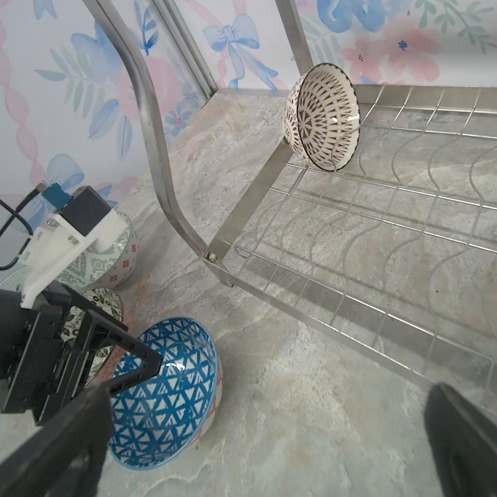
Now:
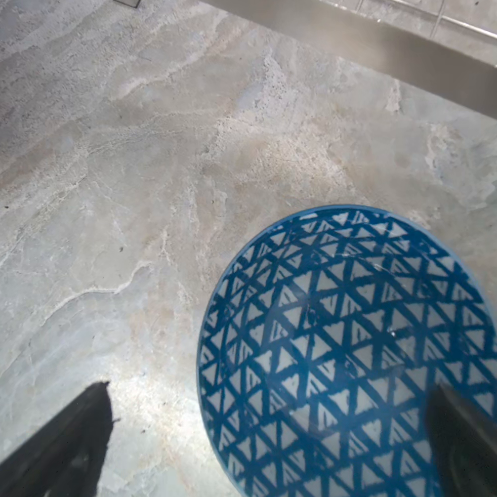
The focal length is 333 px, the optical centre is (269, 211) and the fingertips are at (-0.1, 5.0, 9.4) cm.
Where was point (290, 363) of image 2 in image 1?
out of view
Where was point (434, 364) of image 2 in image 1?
out of view
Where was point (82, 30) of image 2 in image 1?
[202, 298]
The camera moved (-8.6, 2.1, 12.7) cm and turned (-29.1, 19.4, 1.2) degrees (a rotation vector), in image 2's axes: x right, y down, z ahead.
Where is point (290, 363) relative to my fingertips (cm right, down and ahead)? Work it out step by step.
Match in image 1: out of view, so can't triangulate
Depth ≈ 17.0 cm
Right of the camera ≈ 1.1 cm
Down from the camera ≈ 7.3 cm
From the fingertips = (right, down, depth) − fingertips = (1.1, 7.3, 17.0) − (-0.1, 5.0, 9.4) = (1.2, 2.3, 7.6) cm
Between the fingers? no
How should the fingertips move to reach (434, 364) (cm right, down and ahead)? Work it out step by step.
Match in image 1: out of view, so can't triangulate
Depth ≈ 15.2 cm
Right of the camera ≈ 7.6 cm
Down from the camera ≈ 6.6 cm
From the fingertips = (right, down, depth) − fingertips = (7.6, 6.6, 15.2) − (-0.1, 5.0, 9.4) = (7.7, 1.6, 5.8) cm
Between the fingers? no
